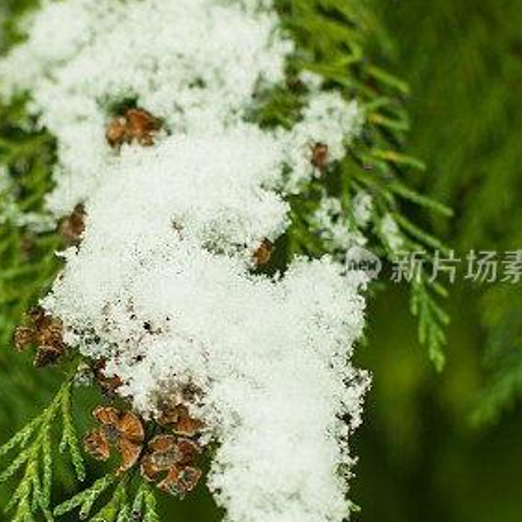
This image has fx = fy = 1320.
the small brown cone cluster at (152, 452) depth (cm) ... 20.8
